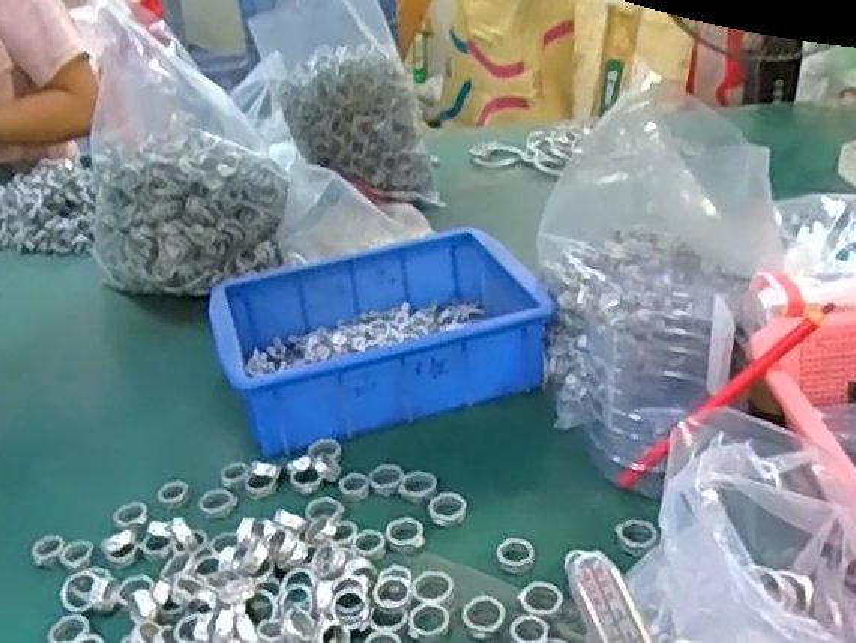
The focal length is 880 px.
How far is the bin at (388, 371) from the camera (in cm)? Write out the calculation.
Opposite edges: (224, 376), (546, 291)
Physical size ≈ 26.9 cm
Size in the image = √((546 − 224)² + (376 − 291)²) = 333 px
Distance from the camera = focal length × physical size ÷ size in the image = 880 × 26.9 ÷ 333 = 71.1 cm
